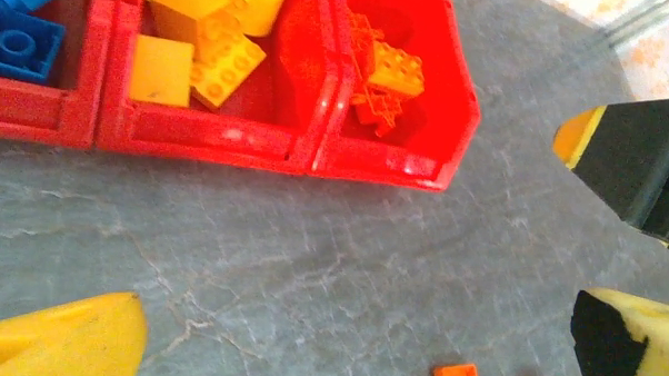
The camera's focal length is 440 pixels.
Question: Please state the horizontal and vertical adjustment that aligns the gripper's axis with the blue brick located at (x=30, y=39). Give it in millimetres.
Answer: 159 millimetres to the left / 29 millimetres up.

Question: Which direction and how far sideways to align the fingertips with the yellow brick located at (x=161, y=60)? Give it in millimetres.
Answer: 110 millimetres to the left.

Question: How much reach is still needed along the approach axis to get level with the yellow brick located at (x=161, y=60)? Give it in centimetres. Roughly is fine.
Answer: 17 centimetres.

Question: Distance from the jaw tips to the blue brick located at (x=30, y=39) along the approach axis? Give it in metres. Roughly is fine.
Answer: 0.14 metres.

